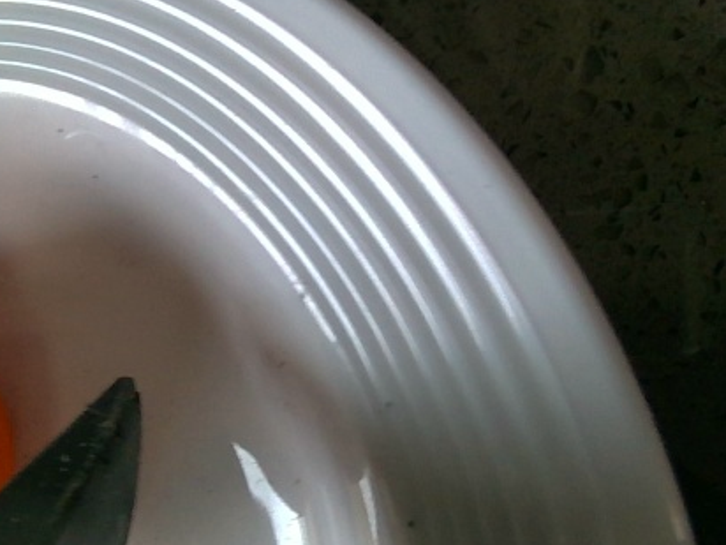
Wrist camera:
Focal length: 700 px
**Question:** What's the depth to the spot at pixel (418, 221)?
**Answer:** approx. 7.6 centimetres

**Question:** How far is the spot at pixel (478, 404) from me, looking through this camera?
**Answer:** approx. 7.5 centimetres

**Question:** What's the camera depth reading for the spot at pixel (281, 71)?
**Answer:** approx. 7.9 centimetres

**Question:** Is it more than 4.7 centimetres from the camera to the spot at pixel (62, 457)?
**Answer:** yep

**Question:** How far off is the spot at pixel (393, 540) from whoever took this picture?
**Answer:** approx. 9.0 centimetres

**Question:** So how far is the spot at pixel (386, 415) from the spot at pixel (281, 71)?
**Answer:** approx. 4.3 centimetres

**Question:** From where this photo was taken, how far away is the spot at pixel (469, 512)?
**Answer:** approx. 8.0 centimetres

